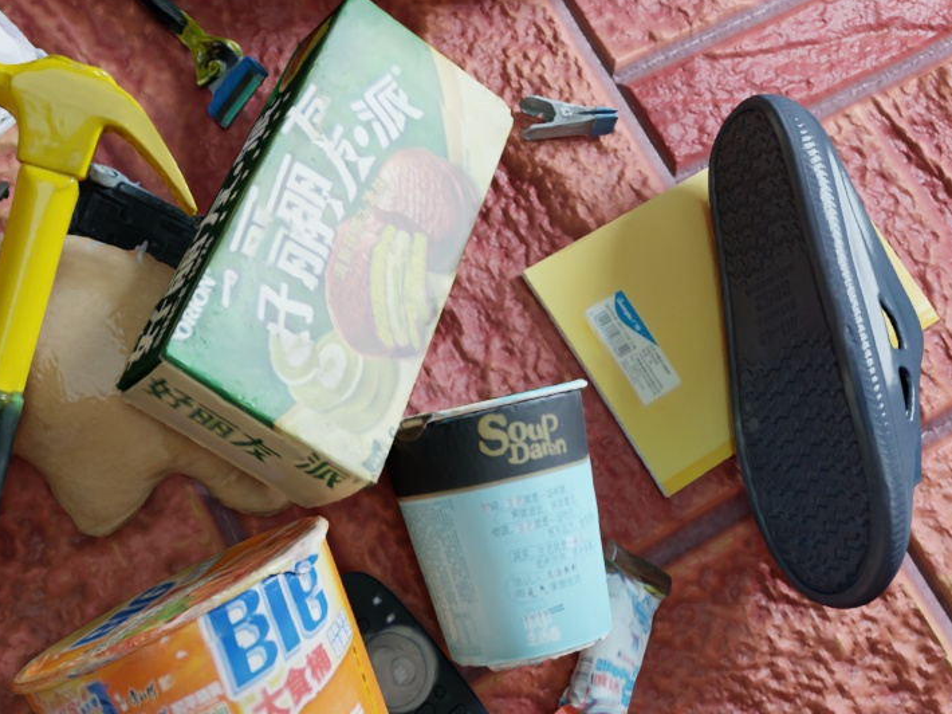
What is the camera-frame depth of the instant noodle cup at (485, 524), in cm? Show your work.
Opposite edges: (482, 401), (540, 663)
True size across the line of sight ~ 13.0 cm
Apparent size = sqrt((540 - 482)**2 + (663 - 401)**2) = 268 px
Focal length ~ 1230 px
Depth = focal length * true size / apparent size = 1230 * 13.0 / 268 = 59.7 cm
